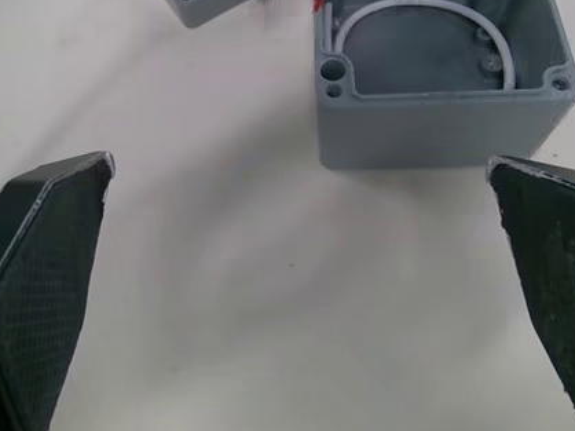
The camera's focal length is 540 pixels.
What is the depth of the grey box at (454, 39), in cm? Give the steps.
Actual size ≈ 7.0 cm
Edge pixels: (316, 47), (564, 34)
Apparent size = √((564 - 316)² + (47 - 34)²) = 248 px
Depth = focal length × actual size / apparent size = 540 × 7.0 / 248 = 15.2 cm
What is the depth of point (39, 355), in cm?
6.9
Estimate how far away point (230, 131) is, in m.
0.20
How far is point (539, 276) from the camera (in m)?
0.08
